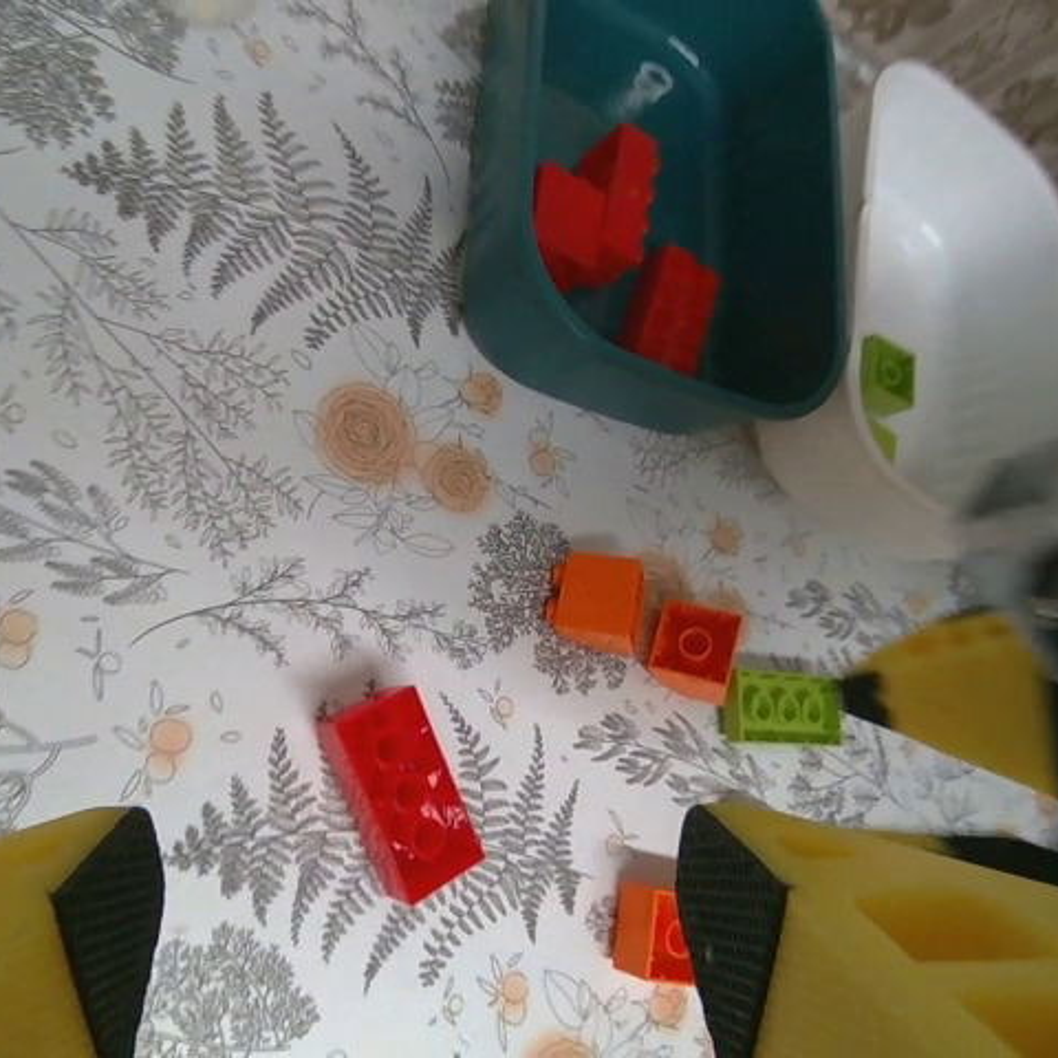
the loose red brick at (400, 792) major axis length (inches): 2.6
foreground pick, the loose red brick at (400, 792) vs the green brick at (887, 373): loose red brick
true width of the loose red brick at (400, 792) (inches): 1.4
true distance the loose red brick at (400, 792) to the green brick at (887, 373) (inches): 13.3
